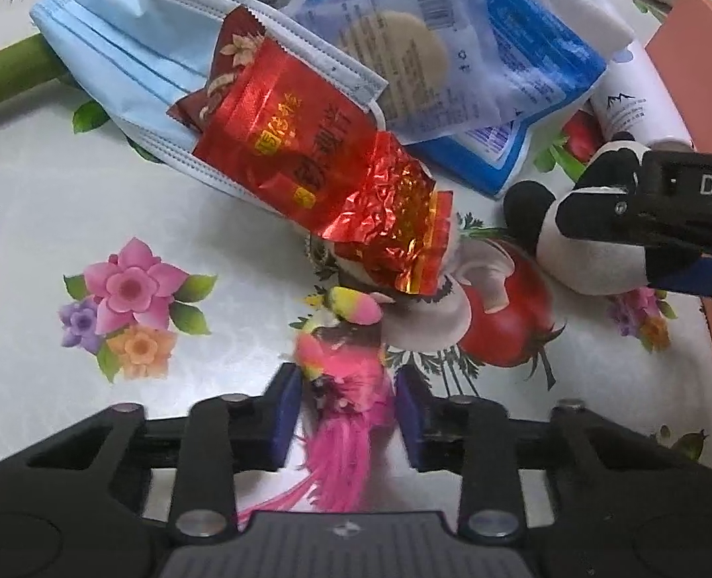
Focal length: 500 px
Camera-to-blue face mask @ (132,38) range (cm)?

The camera's distance to the blue face mask @ (132,38) comes out to 19.8 centimetres.

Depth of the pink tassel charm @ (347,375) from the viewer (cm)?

The camera sees the pink tassel charm @ (347,375) at a depth of 15.9 centimetres.

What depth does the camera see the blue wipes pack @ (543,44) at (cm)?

Looking through the camera, the blue wipes pack @ (543,44) is about 21.1 centimetres away.

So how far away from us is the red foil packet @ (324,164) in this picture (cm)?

The depth of the red foil packet @ (324,164) is 17.0 centimetres.

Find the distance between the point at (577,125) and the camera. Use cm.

The depth of the point at (577,125) is 30.7 centimetres.

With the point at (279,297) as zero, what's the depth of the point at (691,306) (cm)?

The depth offset of the point at (691,306) relative to the point at (279,297) is 6.8 centimetres.

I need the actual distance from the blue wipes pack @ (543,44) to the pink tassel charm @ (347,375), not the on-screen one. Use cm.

The blue wipes pack @ (543,44) and the pink tassel charm @ (347,375) sit about 18.4 centimetres from each other.

